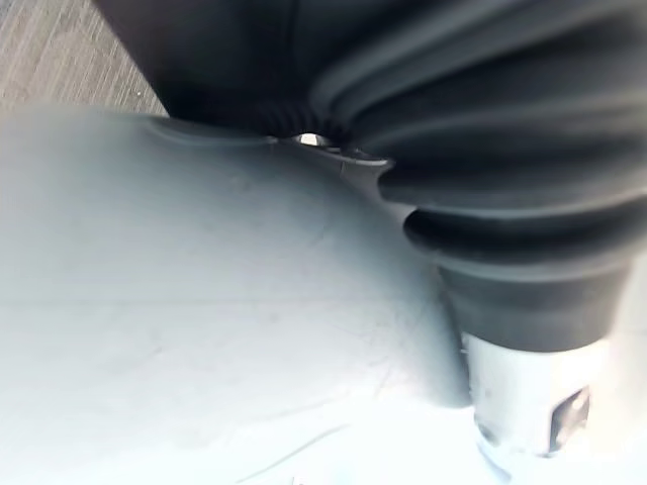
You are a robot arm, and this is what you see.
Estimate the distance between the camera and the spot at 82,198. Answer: approx. 61 mm
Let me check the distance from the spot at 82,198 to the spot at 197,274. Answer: approx. 27 mm
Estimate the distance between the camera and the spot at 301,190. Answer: approx. 74 mm
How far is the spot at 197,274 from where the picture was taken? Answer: approx. 63 mm
